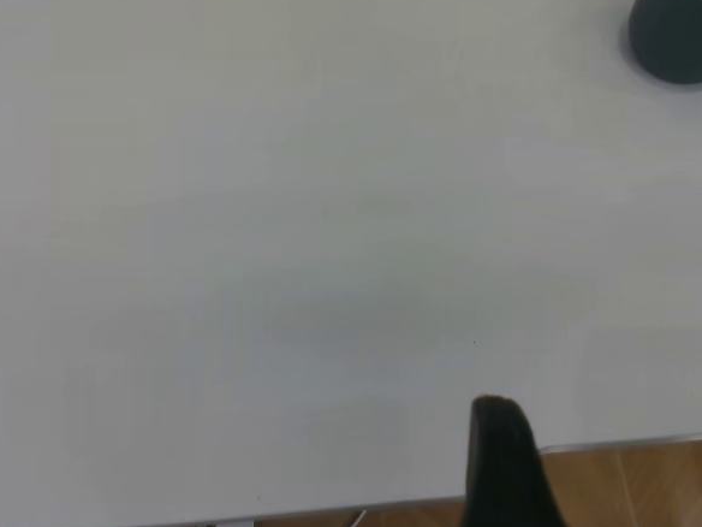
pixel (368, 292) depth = 507 mm
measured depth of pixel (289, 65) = 598 mm
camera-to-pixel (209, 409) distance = 474 mm
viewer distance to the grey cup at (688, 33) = 523 mm
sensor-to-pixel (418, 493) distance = 447 mm
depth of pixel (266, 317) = 501 mm
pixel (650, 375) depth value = 475 mm
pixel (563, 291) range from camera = 504 mm
